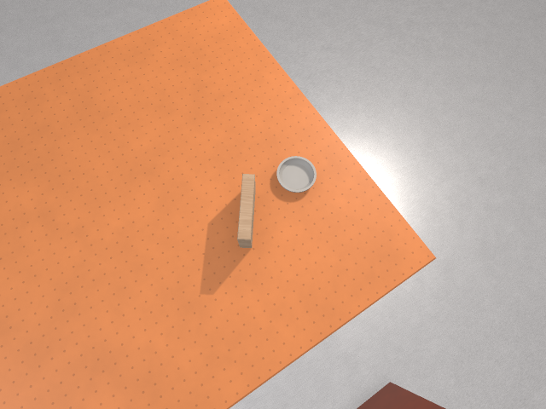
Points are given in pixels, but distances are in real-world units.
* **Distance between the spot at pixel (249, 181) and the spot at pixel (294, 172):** 8.6 centimetres
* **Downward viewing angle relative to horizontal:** 70°
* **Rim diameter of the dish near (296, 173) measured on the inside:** 5.0 centimetres
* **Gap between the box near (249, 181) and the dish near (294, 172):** 3.3 centimetres
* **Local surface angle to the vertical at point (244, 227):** 90°
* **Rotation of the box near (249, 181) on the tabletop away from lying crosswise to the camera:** 88°
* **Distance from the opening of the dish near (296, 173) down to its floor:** 0.8 centimetres
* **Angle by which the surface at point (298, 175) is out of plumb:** 90°
